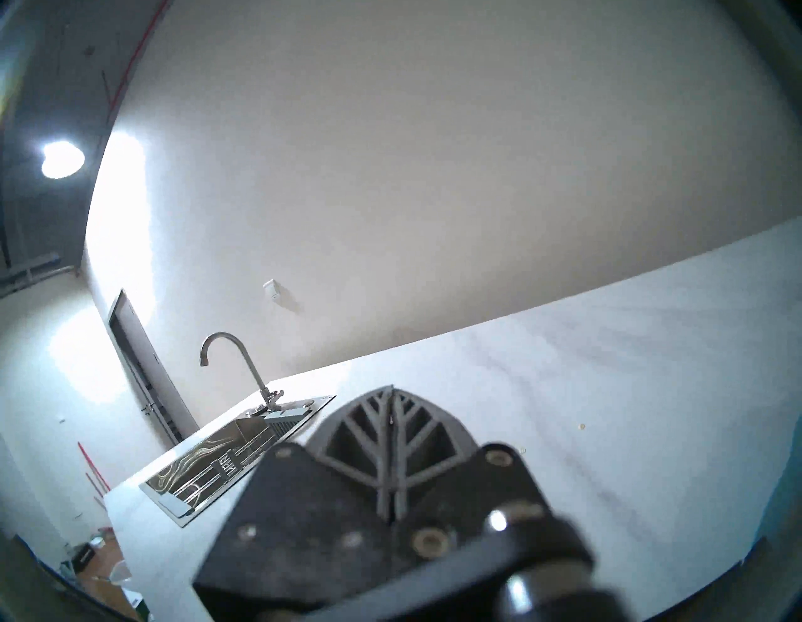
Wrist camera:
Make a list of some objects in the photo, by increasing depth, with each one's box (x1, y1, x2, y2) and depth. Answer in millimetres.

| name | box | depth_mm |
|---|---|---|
| stainless steel sink | [140, 396, 333, 527] | 637 |
| grey door | [109, 291, 199, 442] | 2632 |

